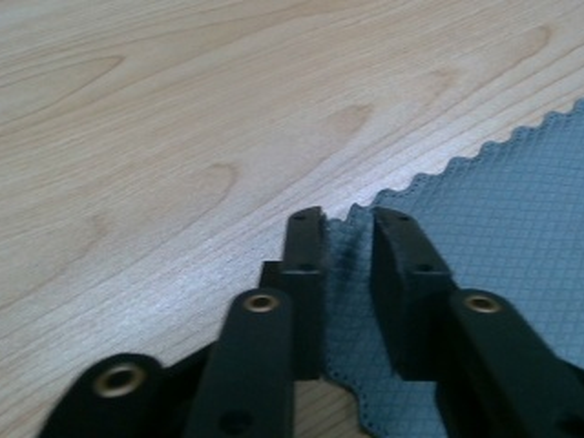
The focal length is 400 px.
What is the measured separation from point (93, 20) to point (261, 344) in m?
0.154

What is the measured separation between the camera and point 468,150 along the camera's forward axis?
0.128m

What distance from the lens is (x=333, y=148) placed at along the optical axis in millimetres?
129

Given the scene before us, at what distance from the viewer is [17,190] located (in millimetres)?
126

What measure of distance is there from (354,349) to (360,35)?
0.118 meters

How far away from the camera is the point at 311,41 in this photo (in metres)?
0.150

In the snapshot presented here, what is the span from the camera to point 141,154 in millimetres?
130

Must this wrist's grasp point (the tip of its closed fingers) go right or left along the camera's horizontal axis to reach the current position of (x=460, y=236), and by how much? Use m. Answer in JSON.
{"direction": "right", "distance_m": 0.031}

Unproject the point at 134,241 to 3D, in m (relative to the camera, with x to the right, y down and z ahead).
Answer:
(-0.046, 0.007, 0.118)

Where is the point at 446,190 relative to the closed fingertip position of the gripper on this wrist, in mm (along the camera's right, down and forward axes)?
(34, -16, 9)

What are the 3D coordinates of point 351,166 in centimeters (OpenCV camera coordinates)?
(1.9, -1.7, 12.6)

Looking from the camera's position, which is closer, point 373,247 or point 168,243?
point 373,247

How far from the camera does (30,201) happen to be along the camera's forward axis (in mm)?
124

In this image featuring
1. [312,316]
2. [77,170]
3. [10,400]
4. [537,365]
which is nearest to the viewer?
[537,365]

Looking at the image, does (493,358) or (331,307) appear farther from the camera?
(331,307)

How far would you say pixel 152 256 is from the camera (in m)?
0.116

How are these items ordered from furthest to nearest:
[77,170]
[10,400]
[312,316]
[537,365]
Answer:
[77,170] > [10,400] > [312,316] > [537,365]

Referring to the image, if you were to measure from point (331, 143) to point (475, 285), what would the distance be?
0.208 ft

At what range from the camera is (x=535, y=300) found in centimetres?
9.2

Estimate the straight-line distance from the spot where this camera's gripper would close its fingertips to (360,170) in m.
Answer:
0.027

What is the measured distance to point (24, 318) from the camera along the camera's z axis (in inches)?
4.30

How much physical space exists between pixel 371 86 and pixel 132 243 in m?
0.095

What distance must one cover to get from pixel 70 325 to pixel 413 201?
4.00 inches

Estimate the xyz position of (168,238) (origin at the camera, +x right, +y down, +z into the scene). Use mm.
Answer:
(-36, 6, 118)

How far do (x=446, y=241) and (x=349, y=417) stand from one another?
4.8 cm

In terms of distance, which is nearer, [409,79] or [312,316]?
[312,316]

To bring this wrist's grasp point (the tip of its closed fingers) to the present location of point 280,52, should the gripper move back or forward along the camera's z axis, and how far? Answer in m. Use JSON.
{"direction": "forward", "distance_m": 0.035}
